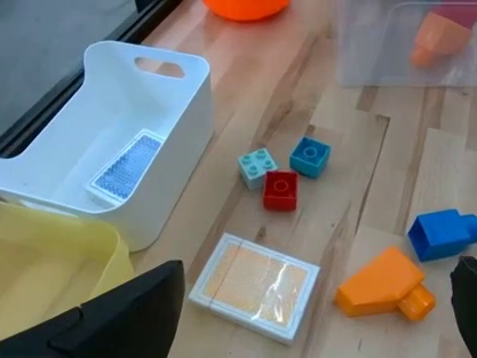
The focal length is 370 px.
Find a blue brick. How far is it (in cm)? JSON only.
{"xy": [443, 232], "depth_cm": 31.5}
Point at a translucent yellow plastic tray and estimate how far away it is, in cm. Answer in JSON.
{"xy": [13, 262], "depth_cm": 33.3}
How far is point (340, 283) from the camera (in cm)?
32.5
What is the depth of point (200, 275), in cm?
32.9
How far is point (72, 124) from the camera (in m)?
0.373
